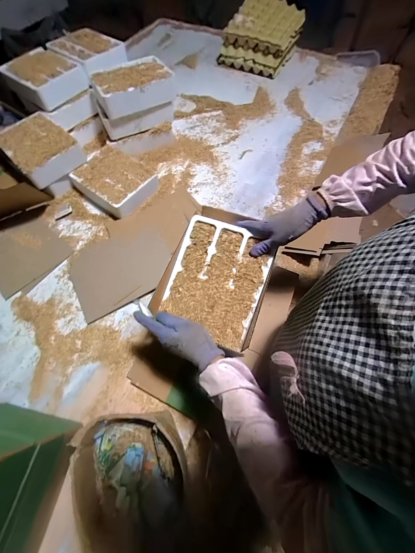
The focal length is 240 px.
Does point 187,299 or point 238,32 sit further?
point 238,32

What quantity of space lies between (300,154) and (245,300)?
69.7 centimetres

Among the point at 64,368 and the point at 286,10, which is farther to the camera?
the point at 286,10

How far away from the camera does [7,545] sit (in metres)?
0.393

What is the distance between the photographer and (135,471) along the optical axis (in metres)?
0.430

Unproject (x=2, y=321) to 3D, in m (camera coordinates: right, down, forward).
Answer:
(-0.539, 0.119, 0.590)

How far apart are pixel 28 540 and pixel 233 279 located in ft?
1.994

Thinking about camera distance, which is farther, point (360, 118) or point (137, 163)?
point (360, 118)

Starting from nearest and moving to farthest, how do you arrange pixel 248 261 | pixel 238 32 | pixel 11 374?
pixel 248 261, pixel 11 374, pixel 238 32

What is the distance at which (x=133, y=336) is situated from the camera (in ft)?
1.955

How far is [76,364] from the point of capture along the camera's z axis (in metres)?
0.564

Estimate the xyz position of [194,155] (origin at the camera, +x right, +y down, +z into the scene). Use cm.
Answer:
(-5.1, -44.9, 86.4)

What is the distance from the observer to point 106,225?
72.5 centimetres

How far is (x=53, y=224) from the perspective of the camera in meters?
0.715

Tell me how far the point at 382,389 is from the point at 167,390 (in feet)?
1.432

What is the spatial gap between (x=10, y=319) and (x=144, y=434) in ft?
1.492

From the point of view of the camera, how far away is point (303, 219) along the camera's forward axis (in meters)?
0.409

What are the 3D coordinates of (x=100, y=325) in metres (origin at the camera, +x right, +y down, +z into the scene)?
(-0.278, 0.126, 0.605)

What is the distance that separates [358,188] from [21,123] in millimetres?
947

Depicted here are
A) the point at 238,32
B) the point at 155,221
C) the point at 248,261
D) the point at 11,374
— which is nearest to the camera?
the point at 248,261

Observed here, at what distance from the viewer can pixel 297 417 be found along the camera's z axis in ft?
0.943

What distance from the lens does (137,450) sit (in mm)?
451

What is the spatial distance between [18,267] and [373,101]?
149.2 centimetres
